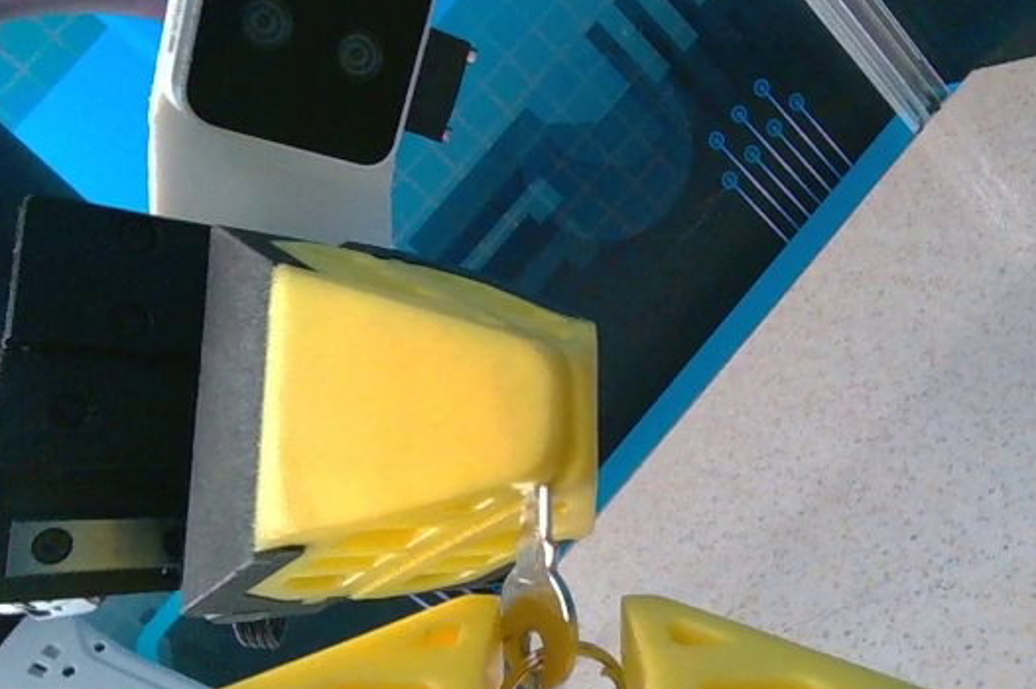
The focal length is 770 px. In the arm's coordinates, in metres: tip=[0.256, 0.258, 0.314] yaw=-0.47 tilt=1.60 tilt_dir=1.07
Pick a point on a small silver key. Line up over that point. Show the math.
Small silver key: pixel (544, 599)
Going straight down, the gripper lands at: (561, 632)
Offset right in the image ≈ 0.004 m
Offset up in the image ≈ -0.002 m
Image right, in the arm's axes = (cos(yaw), sin(yaw)) = (cos(-0.47), sin(-0.47)) = (0.892, -0.453)
Image up, in the arm's axes = (-sin(yaw), cos(yaw)) = (0.453, 0.892)
Move = offset right × image right + offset up × image up = 0.004 × (0.892, -0.453) + (-0.002) × (0.453, 0.892) = (0.003, -0.004) m
Target = tip + move = (0.256, 0.258) + (0.003, -0.004) = (0.259, 0.254) m
Distance to move = √(0.003² + (-0.004)²) = 0.005 m
Lined up to begin with (within 0.02 m)? 0.005 < 0.02, so yes
